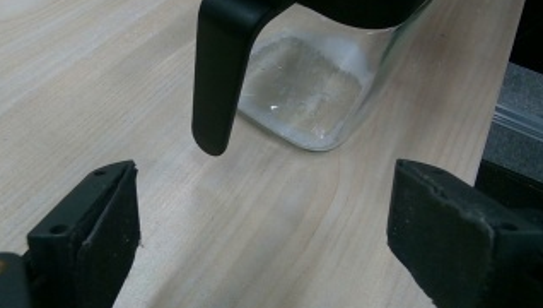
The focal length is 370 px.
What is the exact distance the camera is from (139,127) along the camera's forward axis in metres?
0.16

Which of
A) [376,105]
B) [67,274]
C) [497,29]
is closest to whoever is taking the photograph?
[67,274]

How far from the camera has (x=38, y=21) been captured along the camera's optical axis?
0.20 meters

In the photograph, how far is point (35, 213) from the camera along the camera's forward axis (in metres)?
0.13

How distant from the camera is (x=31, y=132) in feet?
0.50

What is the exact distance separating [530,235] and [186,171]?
0.12 metres

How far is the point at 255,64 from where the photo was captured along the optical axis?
19.6 centimetres

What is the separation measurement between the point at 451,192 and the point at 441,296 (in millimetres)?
21

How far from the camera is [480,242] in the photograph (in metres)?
0.07

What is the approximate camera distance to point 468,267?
2.81 inches

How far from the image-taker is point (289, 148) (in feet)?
0.56

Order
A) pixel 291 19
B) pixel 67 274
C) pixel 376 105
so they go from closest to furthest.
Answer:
pixel 67 274
pixel 376 105
pixel 291 19

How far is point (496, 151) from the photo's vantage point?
38.60 inches

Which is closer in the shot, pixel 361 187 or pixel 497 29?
pixel 361 187

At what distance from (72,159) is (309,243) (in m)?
0.10

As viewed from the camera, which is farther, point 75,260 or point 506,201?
point 506,201

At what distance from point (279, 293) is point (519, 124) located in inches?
43.69

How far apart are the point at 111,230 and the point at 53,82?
12.8cm

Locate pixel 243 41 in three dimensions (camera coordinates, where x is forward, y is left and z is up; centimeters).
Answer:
(10.3, 0.8, 3.1)

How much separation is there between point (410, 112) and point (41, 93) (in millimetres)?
183

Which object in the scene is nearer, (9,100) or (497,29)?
(9,100)

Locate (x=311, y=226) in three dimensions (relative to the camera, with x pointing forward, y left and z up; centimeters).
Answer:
(14.9, -1.5, -2.9)

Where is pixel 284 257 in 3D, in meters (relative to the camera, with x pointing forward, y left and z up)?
(0.139, -0.004, -0.039)
